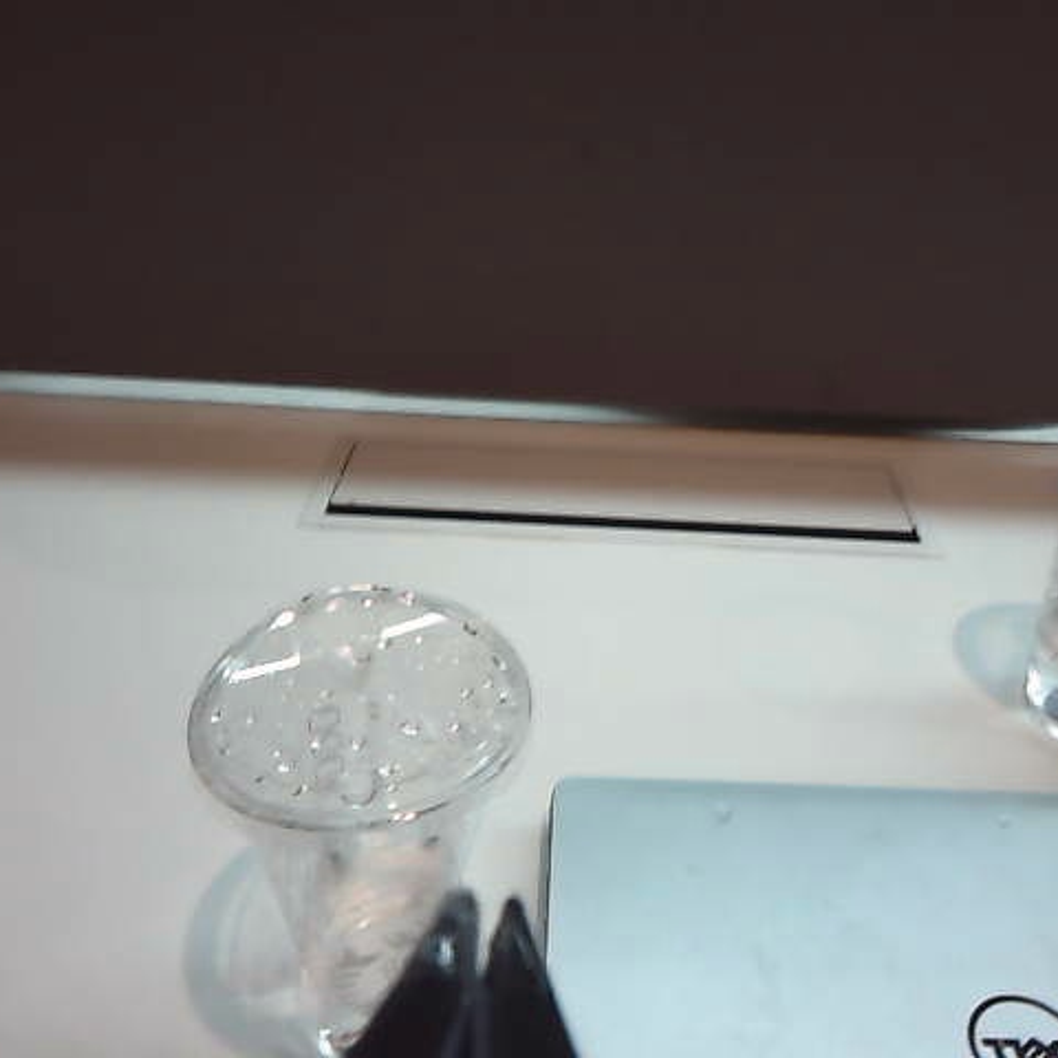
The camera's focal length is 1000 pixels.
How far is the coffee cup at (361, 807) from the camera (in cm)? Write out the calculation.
True size ≈ 8.5 cm
Endpoints: (195, 701), (457, 868)
Size in the image = sqrt((457 - 195)^2 + (868 - 701)^2) = 311 px
Distance = focal length * true size / size in the image = 1000 * 8.5 / 311 = 27.3 cm
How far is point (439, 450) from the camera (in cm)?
70.6
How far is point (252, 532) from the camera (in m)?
0.610
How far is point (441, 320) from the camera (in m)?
0.703
